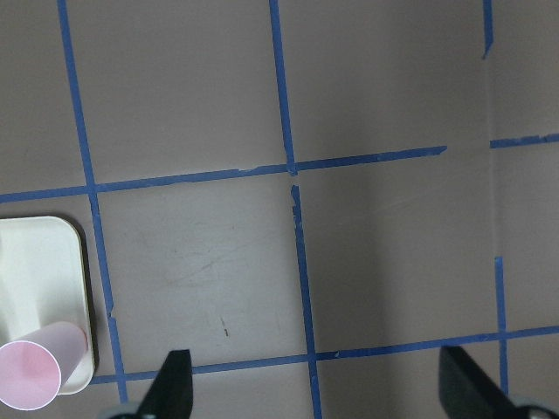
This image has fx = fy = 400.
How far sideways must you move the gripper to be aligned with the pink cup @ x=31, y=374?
left by 30.3 cm

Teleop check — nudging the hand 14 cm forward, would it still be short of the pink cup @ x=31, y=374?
yes

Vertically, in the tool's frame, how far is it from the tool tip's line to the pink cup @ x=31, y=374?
down by 16.4 cm

